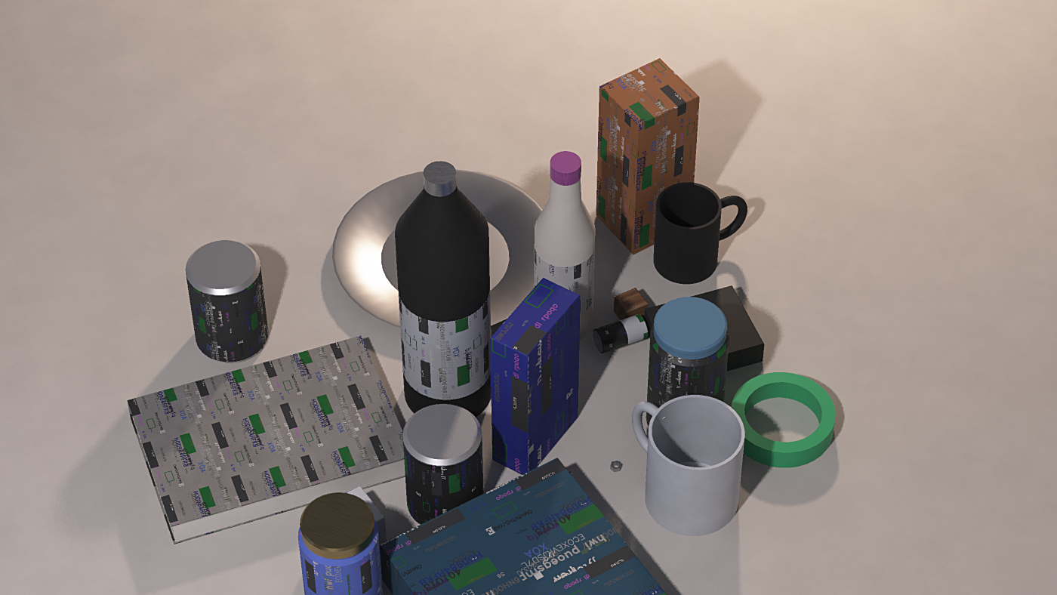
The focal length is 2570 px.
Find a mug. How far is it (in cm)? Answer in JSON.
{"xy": [694, 445], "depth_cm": 248.7}
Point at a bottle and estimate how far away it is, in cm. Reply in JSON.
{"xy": [444, 296], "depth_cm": 240.1}
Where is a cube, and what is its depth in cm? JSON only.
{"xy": [630, 304], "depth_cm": 261.5}
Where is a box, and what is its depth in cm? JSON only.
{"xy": [534, 376], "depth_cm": 239.9}
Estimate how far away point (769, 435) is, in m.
2.534
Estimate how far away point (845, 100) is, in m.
2.852
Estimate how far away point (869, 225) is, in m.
2.724
